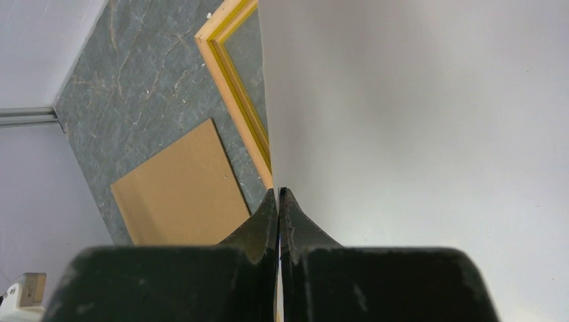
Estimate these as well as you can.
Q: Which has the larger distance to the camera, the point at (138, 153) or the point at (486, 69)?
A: The point at (138, 153)
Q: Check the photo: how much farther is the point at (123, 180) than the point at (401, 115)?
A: About 25.7 centimeters
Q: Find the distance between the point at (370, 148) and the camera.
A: About 26.7 centimeters
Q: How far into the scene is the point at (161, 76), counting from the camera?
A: About 39.7 centimeters
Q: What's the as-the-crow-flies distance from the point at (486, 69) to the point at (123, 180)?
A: About 53.1 centimeters
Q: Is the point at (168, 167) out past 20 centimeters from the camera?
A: Yes
